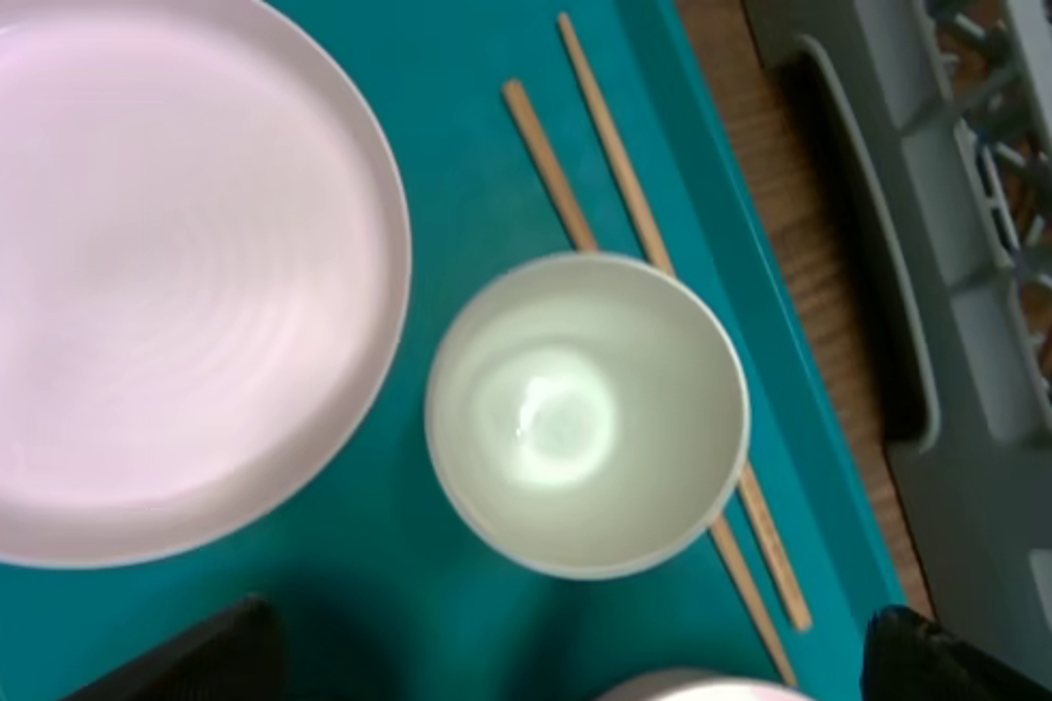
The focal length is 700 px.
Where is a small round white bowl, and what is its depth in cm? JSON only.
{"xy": [588, 421], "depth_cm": 19.6}
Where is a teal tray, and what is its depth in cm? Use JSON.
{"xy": [470, 646], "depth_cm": 24.2}
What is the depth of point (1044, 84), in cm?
17.3
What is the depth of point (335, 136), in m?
0.237
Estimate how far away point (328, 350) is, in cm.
23.7
